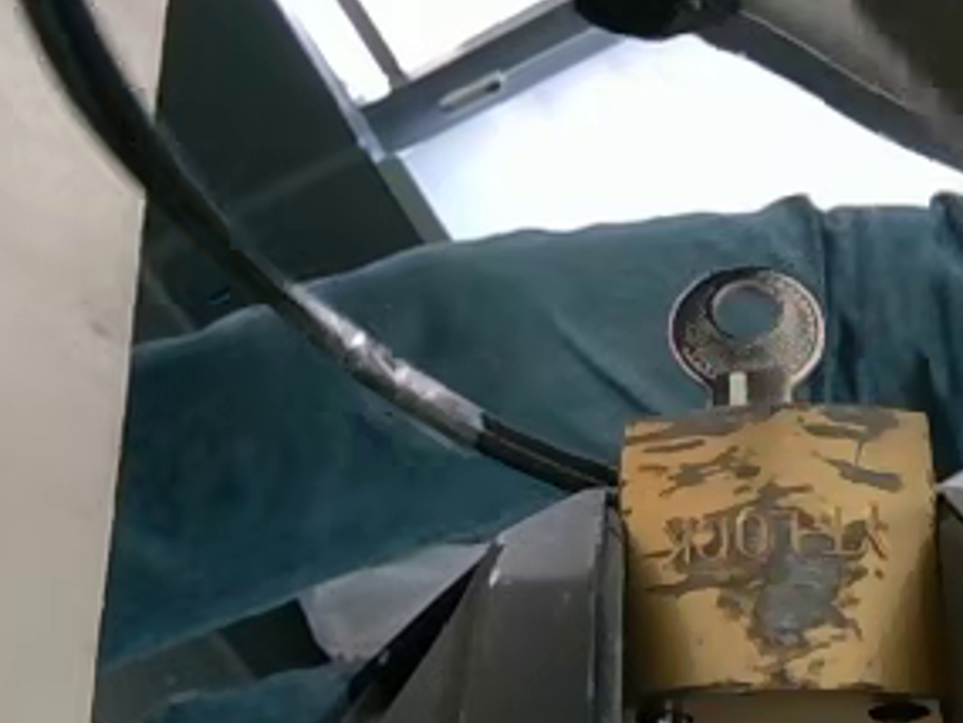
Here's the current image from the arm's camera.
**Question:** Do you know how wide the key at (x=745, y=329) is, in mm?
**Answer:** Approx. 12 mm

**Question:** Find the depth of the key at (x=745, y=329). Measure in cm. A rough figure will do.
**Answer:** Approx. 11 cm

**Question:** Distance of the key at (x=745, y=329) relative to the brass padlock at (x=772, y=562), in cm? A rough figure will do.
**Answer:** Approx. 2 cm

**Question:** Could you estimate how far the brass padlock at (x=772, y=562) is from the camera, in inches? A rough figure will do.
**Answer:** Approx. 4 in

